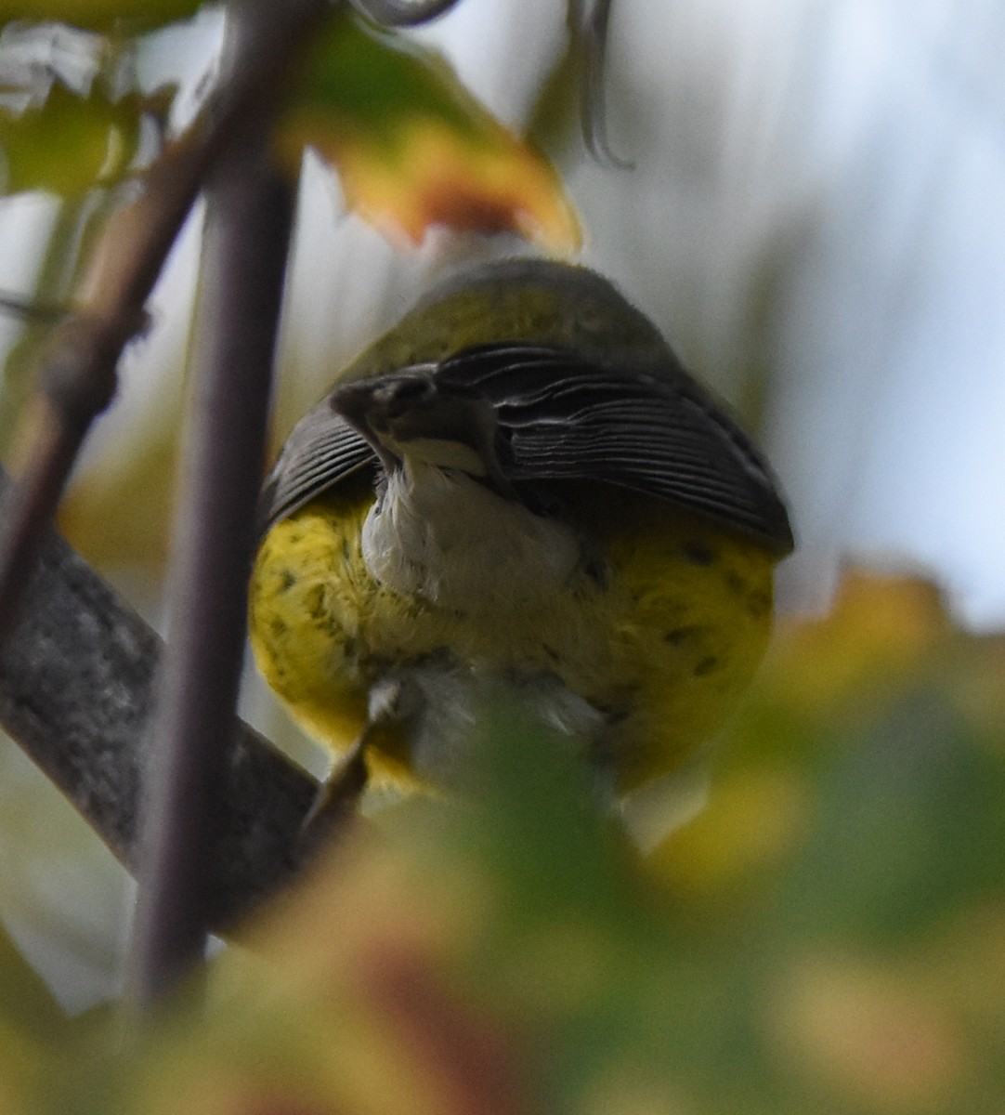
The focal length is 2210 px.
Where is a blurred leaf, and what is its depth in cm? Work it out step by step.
Pixel: (419, 145)
Endpoints: (303, 73), (577, 243)
Span in the image = sqrt((577 - 303)**2 + (243 - 73)**2) = 322 px
Real span ~ 3.5 cm
Distance from the camera = focal length * real span / span in the image = 2210 * 3.5 / 322 = 24.0 cm
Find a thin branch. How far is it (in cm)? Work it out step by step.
Pixel: (212, 552)
Endpoints: (151, 1000), (266, 10)
Span in the image = sqrt((266 - 151)**2 + (1000 - 10)**2) = 997 px
Real span ~ 10.0 cm
Distance from the camera = focal length * real span / span in the image = 2210 * 10.0 / 997 = 22.2 cm
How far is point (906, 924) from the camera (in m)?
0.171
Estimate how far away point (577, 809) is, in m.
0.175
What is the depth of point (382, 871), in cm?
18.0
